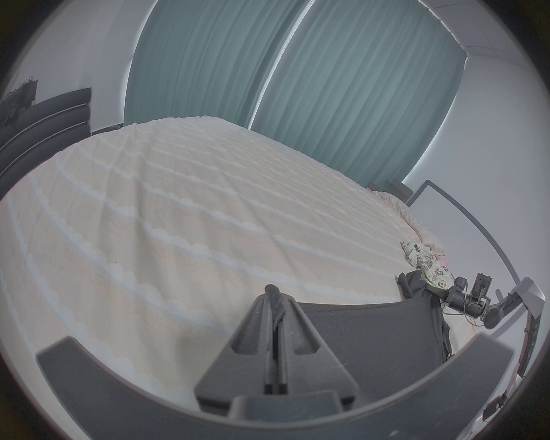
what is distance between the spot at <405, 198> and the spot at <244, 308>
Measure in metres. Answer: 1.886
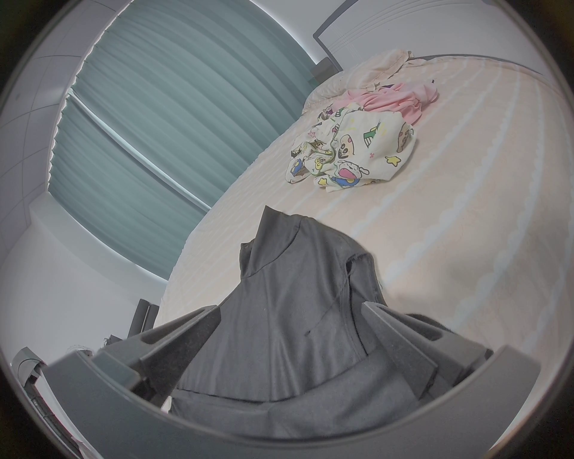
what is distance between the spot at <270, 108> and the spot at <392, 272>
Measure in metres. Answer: 1.601
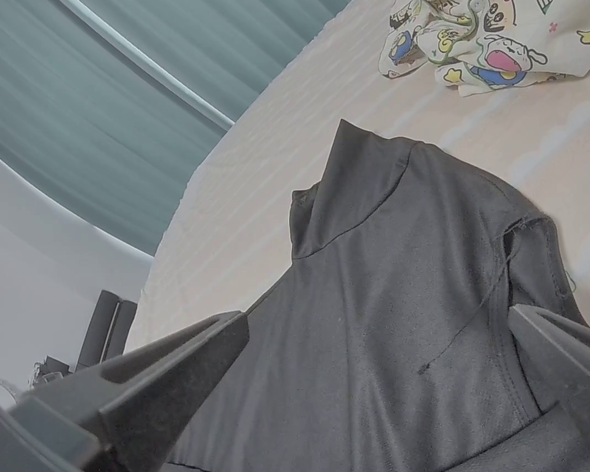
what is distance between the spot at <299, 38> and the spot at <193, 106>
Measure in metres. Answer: 0.733
